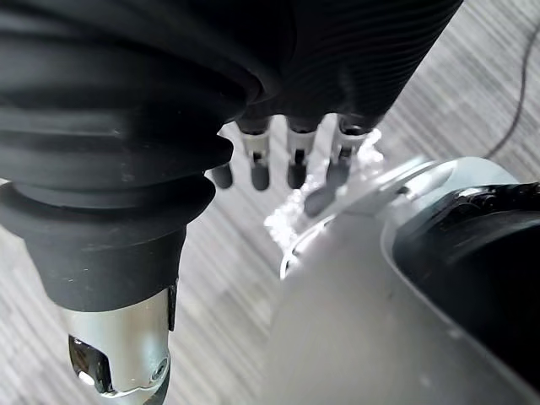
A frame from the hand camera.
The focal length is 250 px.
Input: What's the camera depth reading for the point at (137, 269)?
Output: 0.071 m.
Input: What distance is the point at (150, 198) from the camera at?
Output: The point at (150, 198) sits about 0.062 m away.
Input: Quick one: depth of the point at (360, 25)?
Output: About 0.058 m from the camera.
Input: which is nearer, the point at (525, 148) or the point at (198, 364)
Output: The point at (525, 148) is nearer the lens.
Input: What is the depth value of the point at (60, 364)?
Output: About 0.768 m from the camera.
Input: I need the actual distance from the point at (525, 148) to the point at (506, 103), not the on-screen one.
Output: Around 0.098 m.
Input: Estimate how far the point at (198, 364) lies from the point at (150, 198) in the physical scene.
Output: Close to 0.729 m.
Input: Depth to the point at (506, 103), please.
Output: The camera is 0.502 m from the point at (506, 103).
